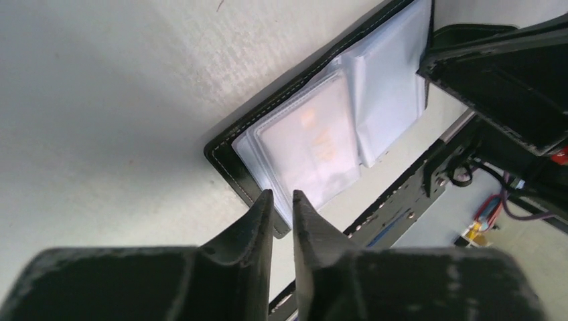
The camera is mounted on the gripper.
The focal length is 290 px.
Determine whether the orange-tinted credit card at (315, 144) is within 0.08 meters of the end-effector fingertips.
Yes
